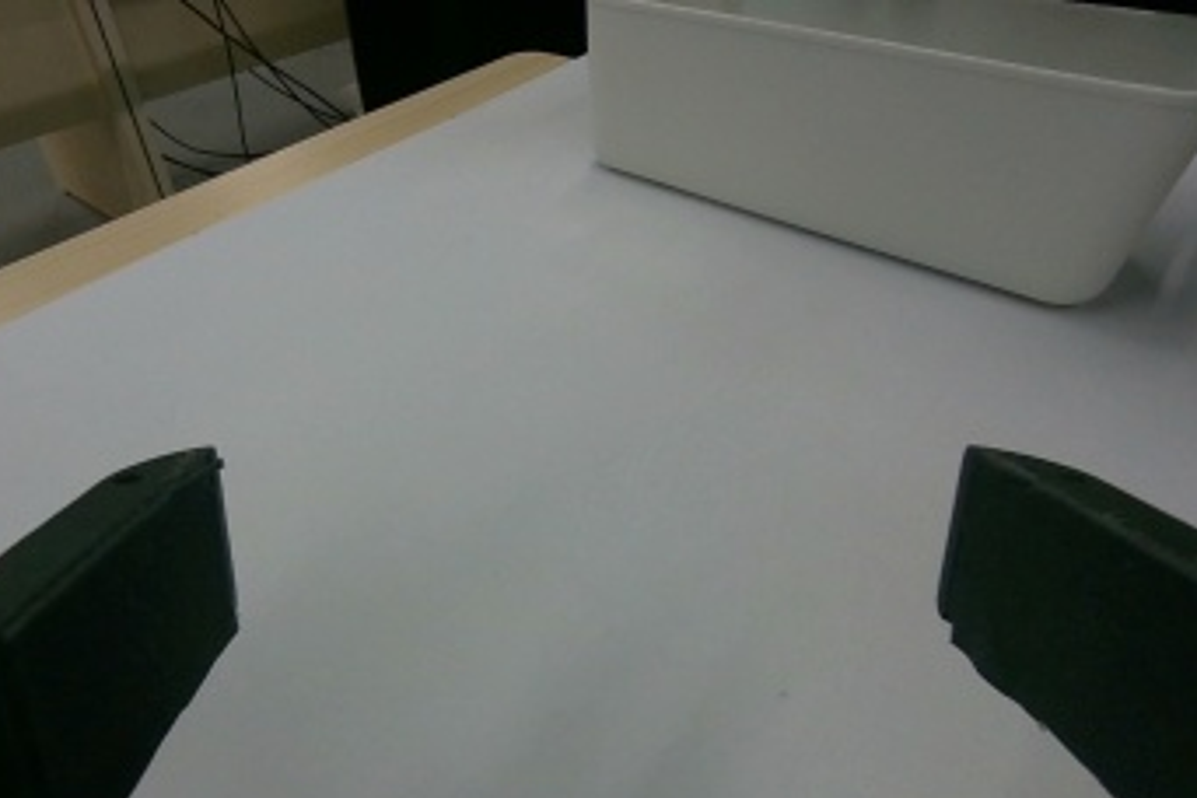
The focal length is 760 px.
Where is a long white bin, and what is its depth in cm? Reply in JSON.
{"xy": [964, 131], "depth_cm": 30.4}
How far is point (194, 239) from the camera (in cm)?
39.9
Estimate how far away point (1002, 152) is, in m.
0.300
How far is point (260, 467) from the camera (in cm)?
27.0
